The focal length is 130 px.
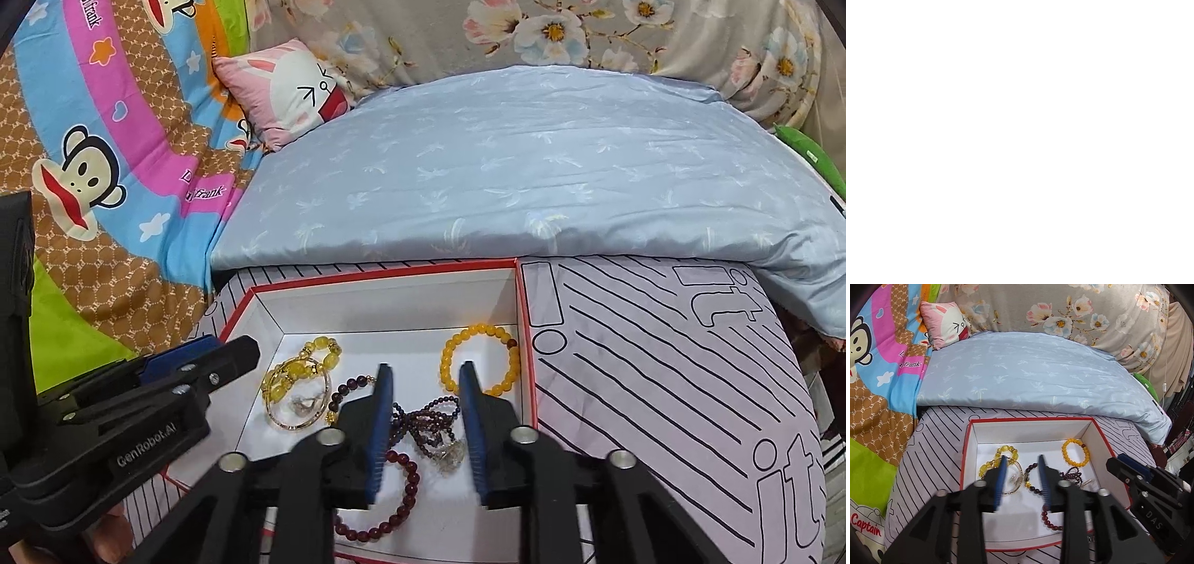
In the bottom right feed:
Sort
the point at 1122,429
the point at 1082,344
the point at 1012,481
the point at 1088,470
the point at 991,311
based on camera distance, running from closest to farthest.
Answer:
the point at 1012,481 < the point at 1088,470 < the point at 1122,429 < the point at 991,311 < the point at 1082,344

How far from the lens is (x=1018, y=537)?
0.452 feet

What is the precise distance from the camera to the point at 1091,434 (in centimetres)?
24.1

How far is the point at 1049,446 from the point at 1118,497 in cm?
16.5

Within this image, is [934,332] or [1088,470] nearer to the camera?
[1088,470]

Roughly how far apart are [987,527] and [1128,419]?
0.500 meters

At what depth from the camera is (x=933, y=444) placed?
0.225 meters

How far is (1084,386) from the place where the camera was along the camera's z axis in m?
0.386

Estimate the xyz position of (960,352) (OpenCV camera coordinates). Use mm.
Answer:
(-274, -318, 488)

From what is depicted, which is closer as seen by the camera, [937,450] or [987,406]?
[937,450]

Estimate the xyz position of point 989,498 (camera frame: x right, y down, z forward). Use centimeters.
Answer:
(-1.9, 4.4, 6.8)

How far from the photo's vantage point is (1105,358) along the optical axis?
0.831 metres

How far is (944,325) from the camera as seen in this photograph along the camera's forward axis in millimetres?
490

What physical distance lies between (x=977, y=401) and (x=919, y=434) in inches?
6.30

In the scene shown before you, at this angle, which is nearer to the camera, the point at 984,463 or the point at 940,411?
the point at 984,463

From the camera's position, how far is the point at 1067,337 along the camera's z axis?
85.0cm

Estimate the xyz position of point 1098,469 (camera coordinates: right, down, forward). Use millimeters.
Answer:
(146, 89, 213)

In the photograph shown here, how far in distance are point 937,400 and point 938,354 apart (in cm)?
39.4

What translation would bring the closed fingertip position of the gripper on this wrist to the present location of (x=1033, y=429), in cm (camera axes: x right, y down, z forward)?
(2.0, -2.6, 10.2)

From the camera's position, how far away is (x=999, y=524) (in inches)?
5.85

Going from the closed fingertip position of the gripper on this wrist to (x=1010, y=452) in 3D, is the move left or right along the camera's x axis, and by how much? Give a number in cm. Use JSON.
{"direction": "left", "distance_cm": 2.0}

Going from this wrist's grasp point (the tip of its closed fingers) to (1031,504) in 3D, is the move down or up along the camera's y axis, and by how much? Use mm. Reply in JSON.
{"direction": "down", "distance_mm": 89}

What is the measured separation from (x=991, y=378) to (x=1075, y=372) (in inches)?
12.67

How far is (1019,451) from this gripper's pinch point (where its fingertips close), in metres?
0.112

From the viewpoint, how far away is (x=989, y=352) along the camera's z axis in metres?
0.497

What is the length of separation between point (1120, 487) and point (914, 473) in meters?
0.356

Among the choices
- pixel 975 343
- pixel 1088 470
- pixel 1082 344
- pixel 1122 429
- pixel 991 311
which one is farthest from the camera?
pixel 1082 344
